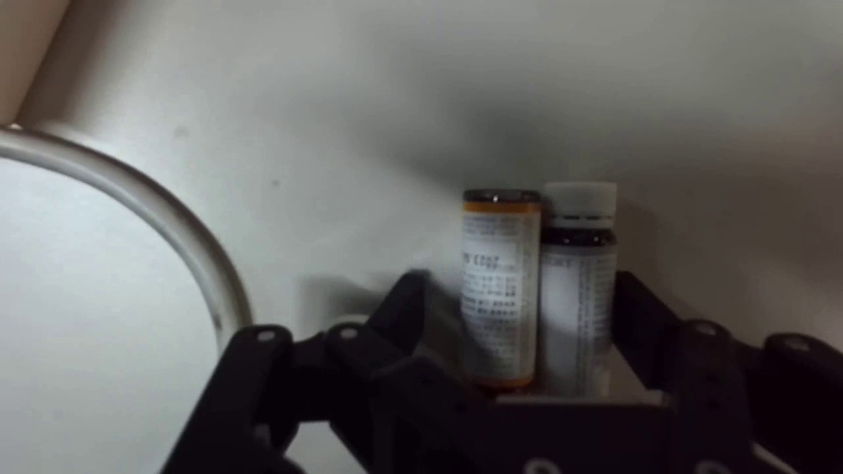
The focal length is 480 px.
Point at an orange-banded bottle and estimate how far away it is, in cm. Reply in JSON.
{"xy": [502, 211], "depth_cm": 13.7}
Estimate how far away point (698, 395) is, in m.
0.090
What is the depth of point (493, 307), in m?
0.140
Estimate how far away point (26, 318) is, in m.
0.144
